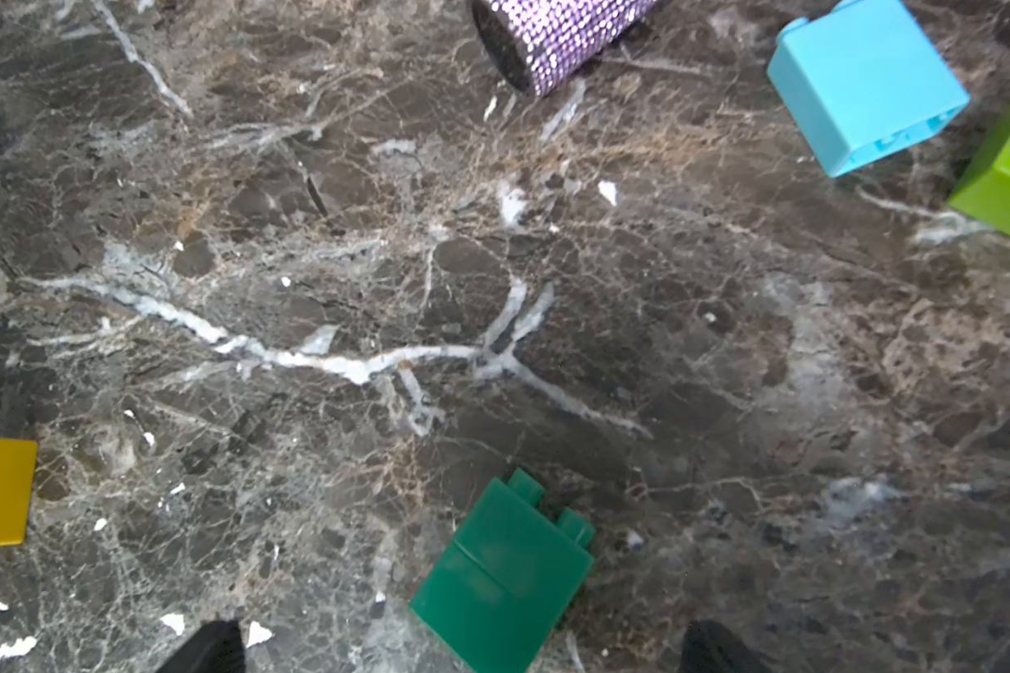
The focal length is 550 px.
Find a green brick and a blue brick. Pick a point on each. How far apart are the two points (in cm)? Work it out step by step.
Green brick: at (500, 587), depth ≈ 14.0 cm
Blue brick: at (867, 84), depth ≈ 15.2 cm
Gap across the image ≈ 16.0 cm
Depth gap = 15.2 − 14.0 = 1.2 cm
Straight-line distance = √(gap across the image² + depth gap²) = √(16.0² + 1.2²) = 16.0 cm
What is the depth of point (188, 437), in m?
0.184
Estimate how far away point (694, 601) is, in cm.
14.5
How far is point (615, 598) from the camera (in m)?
0.148
